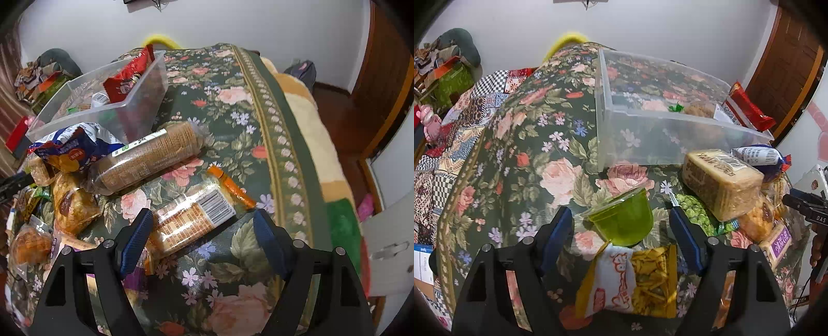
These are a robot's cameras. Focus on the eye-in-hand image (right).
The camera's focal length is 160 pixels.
- Depth estimate for the tilted green jelly cup located at (624, 220), please. (in millimeters)
- Looks like 107 mm.
- Using depth, how far is the point at (615, 184) from the green pea bag located at (696, 215), in millimeters?
- Roughly 81 mm.
- Where along the depth axis is the square cracker pack located at (719, 181), counting from the camera, in millimeters?
- 103 mm.
- For the red packet located at (748, 106) and the green pea bag located at (696, 215), whose distance to the camera is larger?
- My answer is the red packet.
- depth from camera for the floral cloth located at (530, 160)
(in millimeters)
- Somewhere near 145 mm.
- Tell me if the yellow snack bag located at (647, 282) is farther away than the point at (538, 94). Return a boolean.
- false
